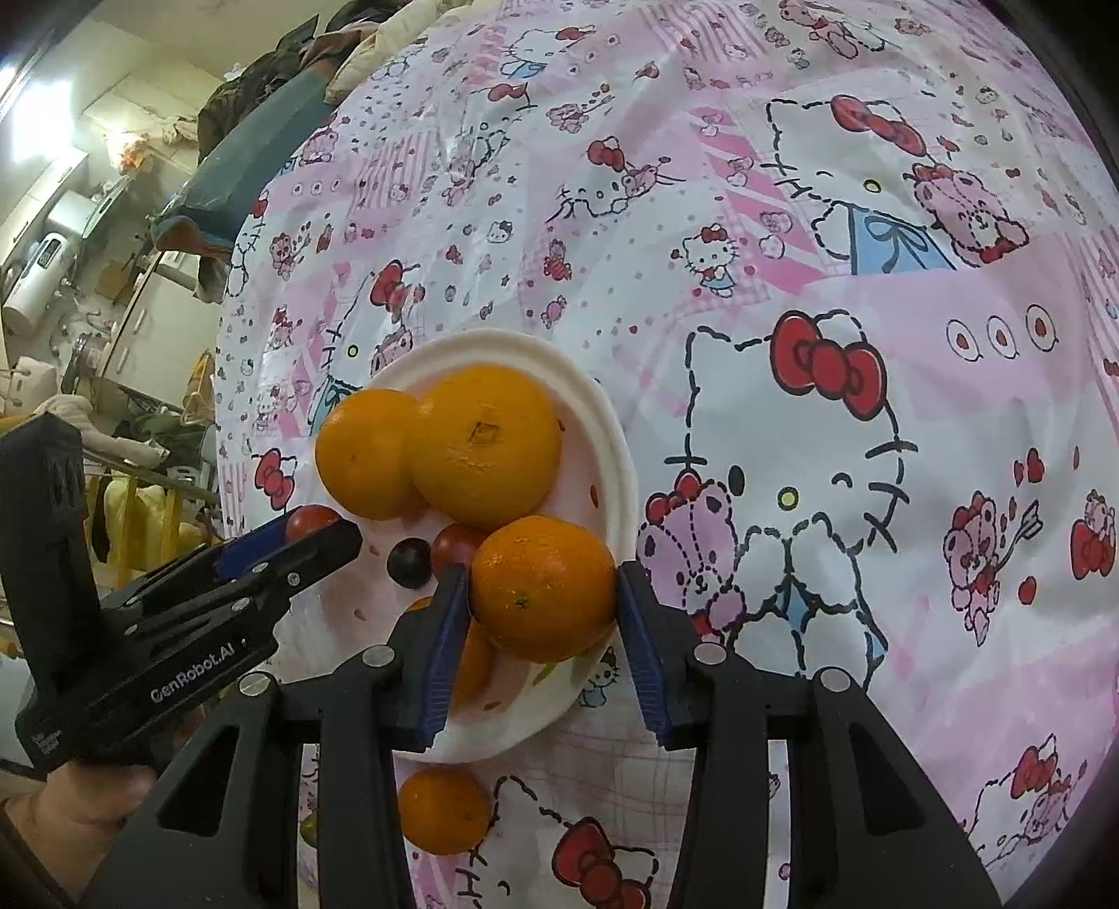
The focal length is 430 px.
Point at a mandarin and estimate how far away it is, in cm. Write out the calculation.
Location: (483, 437)
Edges: (455, 520), (515, 370)
Apparent span = sqrt((515 - 455)^2 + (520 - 370)^2) = 162 px
True span ≈ 6.2 cm
Distance = focal length * true span / apparent span = 430 * 6.2 / 162 = 16.5 cm
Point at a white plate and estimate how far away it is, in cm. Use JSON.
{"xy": [592, 494], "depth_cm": 16.0}
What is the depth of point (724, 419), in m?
0.139
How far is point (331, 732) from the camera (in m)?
0.054
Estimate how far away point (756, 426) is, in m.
0.131
